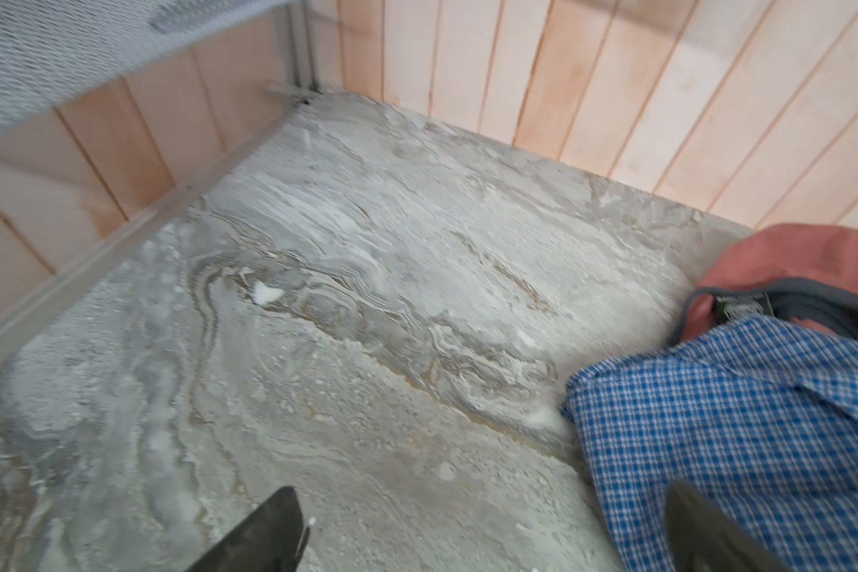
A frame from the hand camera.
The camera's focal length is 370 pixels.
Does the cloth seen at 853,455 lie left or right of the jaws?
right

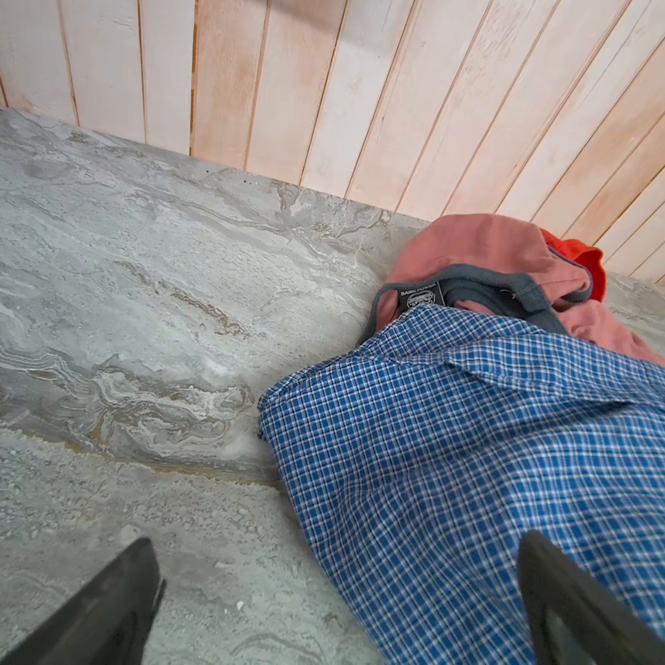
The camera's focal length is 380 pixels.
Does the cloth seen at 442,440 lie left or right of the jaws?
right

